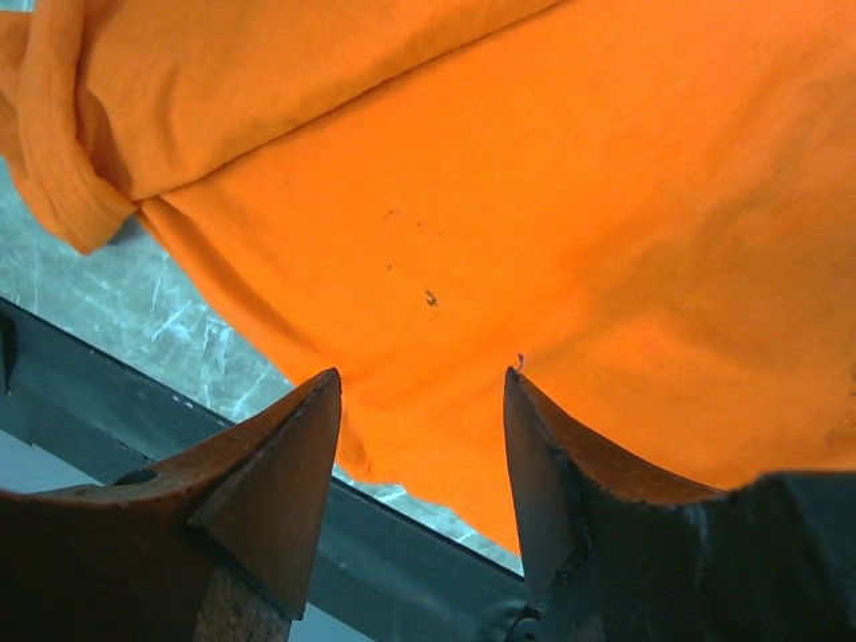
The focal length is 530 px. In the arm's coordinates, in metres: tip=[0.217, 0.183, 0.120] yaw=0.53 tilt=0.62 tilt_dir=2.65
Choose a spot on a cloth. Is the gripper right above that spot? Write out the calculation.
Cloth: pixel (535, 201)
Where the gripper would land: (509, 283)
Gap right in the image ≈ 0.011 m
Gap up in the image ≈ 0.038 m
Image right, in the arm's axes = (cos(yaw), sin(yaw)) = (cos(0.53), sin(0.53)) = (0.863, 0.506)
Image up, in the arm's axes = (-sin(yaw), cos(yaw)) = (-0.506, 0.863)
Move = gap right × image right + gap up × image up = 0.011 × (0.863, 0.506) + 0.038 × (-0.506, 0.863) = (-0.010, 0.038) m
Target = tip + move = (0.217, 0.183) + (-0.010, 0.038) = (0.207, 0.221) m
Distance to move = √((-0.010)² + 0.038²) = 0.039 m
Lined up (within 0.02 m)? 0.039 ≥ 0.02, so no
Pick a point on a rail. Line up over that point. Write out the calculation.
Rail: pixel (161, 415)
Where the gripper would land: (509, 283)
Gap right in the image ≈ -0.241 m
Gap up in the image ≈ -0.118 m
Image right, in the arm's axes = (cos(yaw), sin(yaw)) = (cos(0.53), sin(0.53)) = (0.863, 0.506)
Image up, in the arm's axes = (-sin(yaw), cos(yaw)) = (-0.506, 0.863)
Move = gap right × image right + gap up × image up = -0.241 × (0.863, 0.506) + (-0.118) × (-0.506, 0.863) = (-0.148, -0.224) m
Target = tip + move = (0.217, 0.183) + (-0.148, -0.224) = (0.069, -0.041) m
Distance to move = √((-0.148)² + (-0.224)²) = 0.268 m
Lined up already (within 0.02 m)? 0.268 ≥ 0.02, so no
